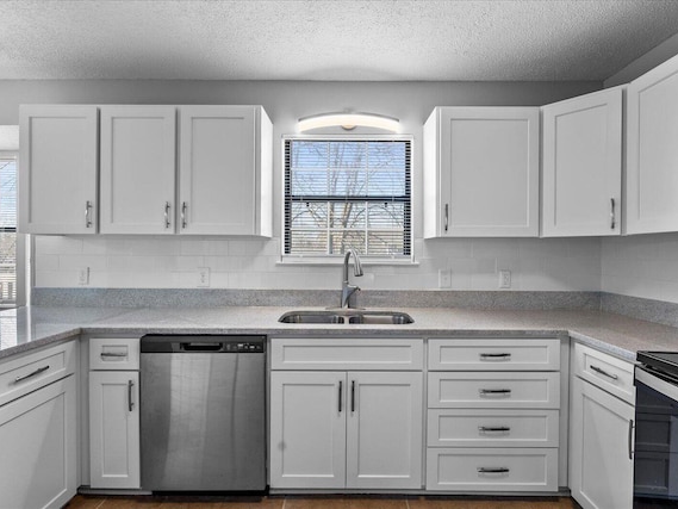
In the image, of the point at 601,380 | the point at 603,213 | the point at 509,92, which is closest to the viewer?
the point at 601,380

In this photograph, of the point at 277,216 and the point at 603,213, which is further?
the point at 277,216

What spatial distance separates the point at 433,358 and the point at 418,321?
0.27 m

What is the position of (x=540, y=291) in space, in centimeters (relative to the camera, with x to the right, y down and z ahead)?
(132, 24, 287)

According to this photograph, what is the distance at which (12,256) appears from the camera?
10.8ft

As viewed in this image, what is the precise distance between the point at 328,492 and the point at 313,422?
1.22 ft

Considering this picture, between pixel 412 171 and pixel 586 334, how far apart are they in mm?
1454

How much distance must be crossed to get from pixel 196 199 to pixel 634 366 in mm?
2293

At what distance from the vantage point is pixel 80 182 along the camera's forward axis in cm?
263

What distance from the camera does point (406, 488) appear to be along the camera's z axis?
7.24 feet

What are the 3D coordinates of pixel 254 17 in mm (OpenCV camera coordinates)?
(-408, -1148, 2155)

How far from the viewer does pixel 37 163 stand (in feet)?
8.64

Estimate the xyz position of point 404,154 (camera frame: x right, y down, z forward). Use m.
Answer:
(0.44, -0.67, 2.97)

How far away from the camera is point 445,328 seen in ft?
7.19

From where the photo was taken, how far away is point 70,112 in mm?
2620

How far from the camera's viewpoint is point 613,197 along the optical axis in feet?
7.27

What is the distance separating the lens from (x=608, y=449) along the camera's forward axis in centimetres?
184

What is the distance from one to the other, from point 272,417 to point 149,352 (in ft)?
2.23

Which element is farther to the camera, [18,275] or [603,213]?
[18,275]

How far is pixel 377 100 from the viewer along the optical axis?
294cm

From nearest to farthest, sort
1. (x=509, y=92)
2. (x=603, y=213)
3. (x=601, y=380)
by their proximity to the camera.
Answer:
(x=601, y=380), (x=603, y=213), (x=509, y=92)

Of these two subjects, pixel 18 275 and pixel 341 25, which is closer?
pixel 341 25

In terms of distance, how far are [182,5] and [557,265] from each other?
2.61 meters
